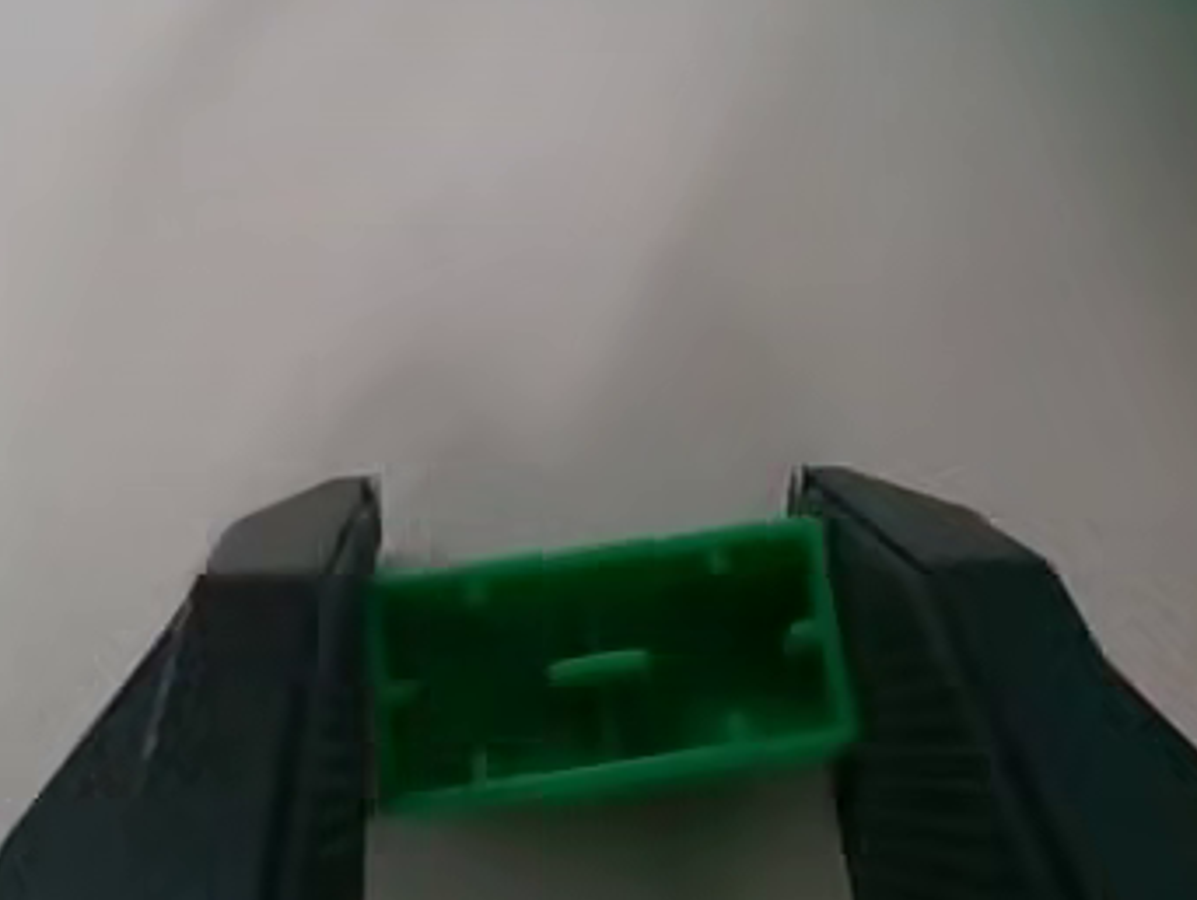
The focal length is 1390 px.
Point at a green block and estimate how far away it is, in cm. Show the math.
Location: (638, 667)
Edges: (589, 549), (622, 792)
Span in pixels = sqrt((622 - 589)**2 + (792 - 549)**2) = 245 px
Real span ~ 1.5 cm
Depth = focal length * real span / span in pixels = 1390 * 1.5 / 245 = 8.5 cm
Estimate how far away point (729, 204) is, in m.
0.115
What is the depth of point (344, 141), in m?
0.121
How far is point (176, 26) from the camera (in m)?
0.127
